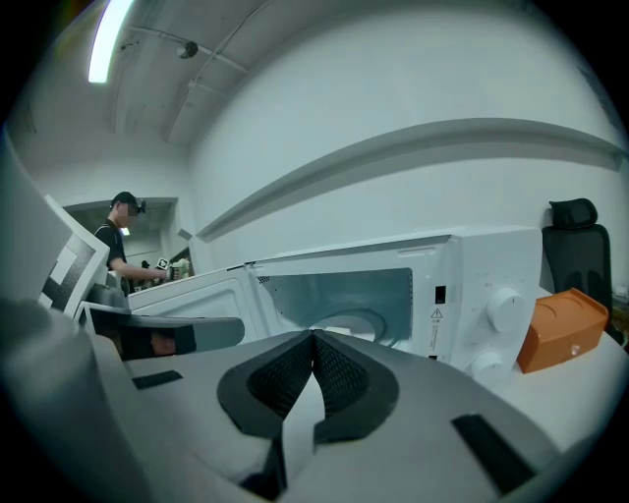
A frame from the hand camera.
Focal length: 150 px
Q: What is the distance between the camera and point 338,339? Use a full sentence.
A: The range from the camera to point 338,339 is 9.2 centimeters.
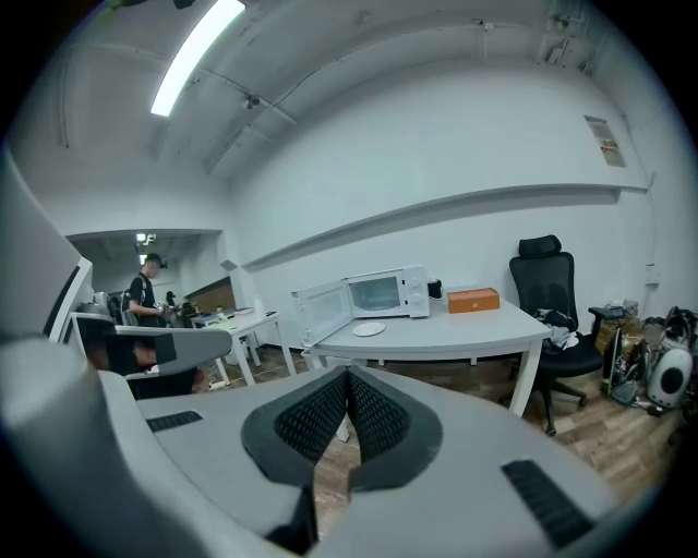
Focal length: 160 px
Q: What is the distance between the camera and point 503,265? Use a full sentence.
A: The range from the camera to point 503,265 is 109.3 centimeters.
